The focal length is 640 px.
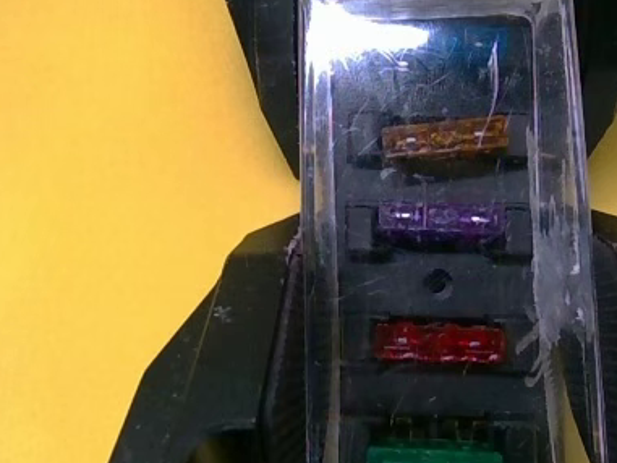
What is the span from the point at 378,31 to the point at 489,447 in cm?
5.8

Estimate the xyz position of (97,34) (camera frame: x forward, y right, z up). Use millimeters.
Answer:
(137, -45, 42)

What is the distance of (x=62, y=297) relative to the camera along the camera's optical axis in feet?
0.450

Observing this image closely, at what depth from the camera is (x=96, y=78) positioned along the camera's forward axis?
0.448ft

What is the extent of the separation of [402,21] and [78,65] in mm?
80

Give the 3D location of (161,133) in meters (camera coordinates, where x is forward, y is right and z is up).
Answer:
(0.134, -0.030, 0.020)

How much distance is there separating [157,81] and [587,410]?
10.2 centimetres

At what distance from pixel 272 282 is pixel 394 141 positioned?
2.6cm

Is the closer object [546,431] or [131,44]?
[546,431]

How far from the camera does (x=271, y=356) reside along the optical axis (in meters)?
0.067

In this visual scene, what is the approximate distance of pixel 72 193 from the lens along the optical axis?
0.449 ft

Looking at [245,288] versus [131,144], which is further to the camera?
[131,144]

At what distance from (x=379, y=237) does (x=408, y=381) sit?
1.9cm

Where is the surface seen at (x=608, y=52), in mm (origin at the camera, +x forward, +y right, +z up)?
(99, 50, 30)

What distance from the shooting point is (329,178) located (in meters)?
0.087

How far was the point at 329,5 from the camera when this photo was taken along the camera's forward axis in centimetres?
8.9

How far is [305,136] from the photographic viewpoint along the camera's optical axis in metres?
0.089

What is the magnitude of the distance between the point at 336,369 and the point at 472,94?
4.2cm

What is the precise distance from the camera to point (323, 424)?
0.086 meters

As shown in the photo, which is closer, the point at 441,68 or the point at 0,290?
the point at 441,68

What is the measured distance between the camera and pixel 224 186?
131mm
